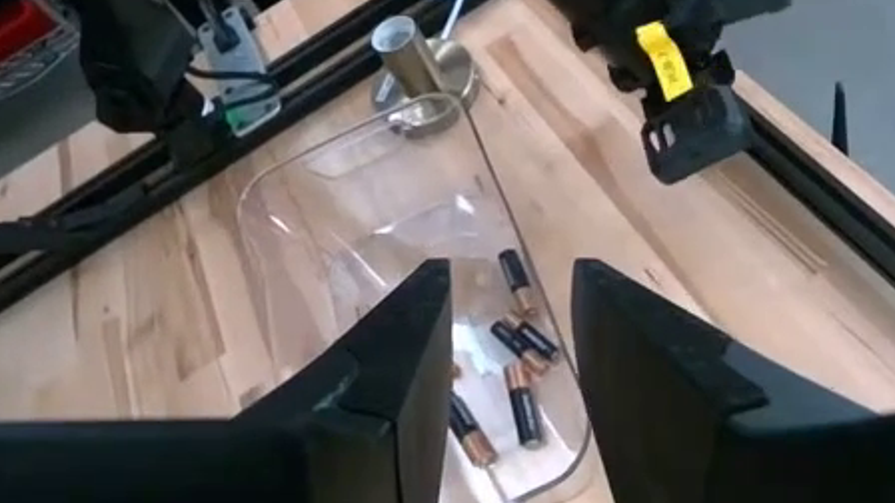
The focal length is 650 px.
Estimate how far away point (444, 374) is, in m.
0.089
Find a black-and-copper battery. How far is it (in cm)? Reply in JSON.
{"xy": [512, 264], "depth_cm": 46.6}
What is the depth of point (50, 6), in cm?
201.1
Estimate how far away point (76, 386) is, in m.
0.534
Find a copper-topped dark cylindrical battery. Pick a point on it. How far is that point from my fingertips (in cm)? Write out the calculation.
Where the fingertips would meet: at (523, 285), depth ≈ 10.9 cm
Copper-topped dark cylindrical battery: at (516, 374), depth ≈ 42.3 cm
Ahead = object depth - fingertip depth = 42.3 - 10.9 = 31.4 cm
Right of the fingertips ≈ 2.6 cm
Down from the fingertips ≈ 11.1 cm
Distance = sqrt(ahead^2 + right^2 + down^2) = sqrt(31.4^2 + 2.6^2 + 11.1^2) = 33.4 cm
